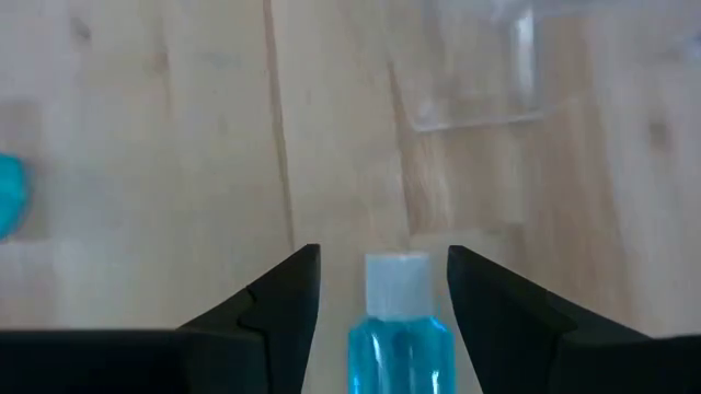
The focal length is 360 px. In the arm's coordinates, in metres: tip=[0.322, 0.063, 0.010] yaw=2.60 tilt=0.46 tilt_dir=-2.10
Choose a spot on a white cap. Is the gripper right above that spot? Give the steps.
White cap: pixel (398, 273)
Going straight down, the gripper lands at: (383, 257)
Gap right in the picture ≈ 0.004 m
Gap up in the picture ≈ -0.005 m
Picture right, in the arm's axes = (cos(yaw), sin(yaw)) = (cos(2.60), sin(2.60)) = (-0.857, 0.516)
Picture up, in the arm's axes = (-sin(yaw), cos(yaw)) = (-0.516, -0.857)
Move = gap right × picture right + gap up × picture up = 0.004 × (-0.857, 0.516) + (-0.005) × (-0.516, -0.857) = (-0.001, 0.006) m
Target = tip + move = (0.322, 0.063) + (-0.001, 0.006) = (0.321, 0.069) m
Length of the move = √((-0.001)² + 0.006²) = 0.006 m
Lined up (within 0.02 m)? 0.006 < 0.02, so yes
